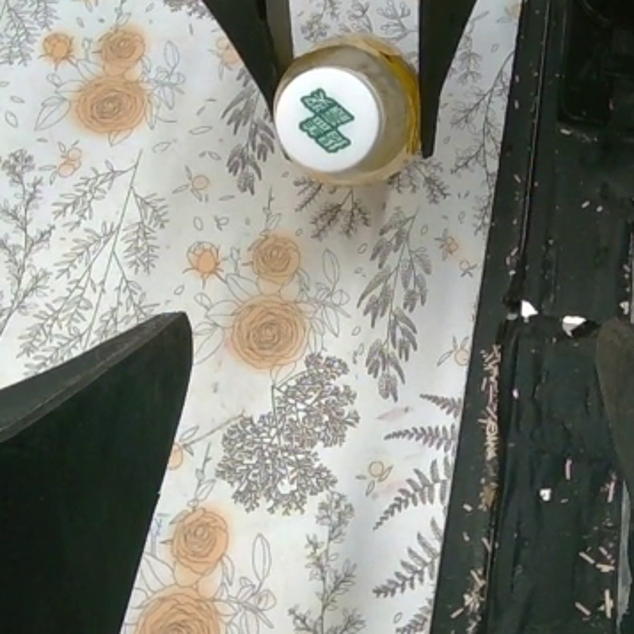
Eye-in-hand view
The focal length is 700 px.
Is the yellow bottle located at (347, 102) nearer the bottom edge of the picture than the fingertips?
no
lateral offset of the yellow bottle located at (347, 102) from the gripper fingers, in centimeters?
1.4 left
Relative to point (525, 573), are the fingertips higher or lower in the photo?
higher
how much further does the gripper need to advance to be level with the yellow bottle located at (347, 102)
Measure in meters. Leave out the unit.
0.073
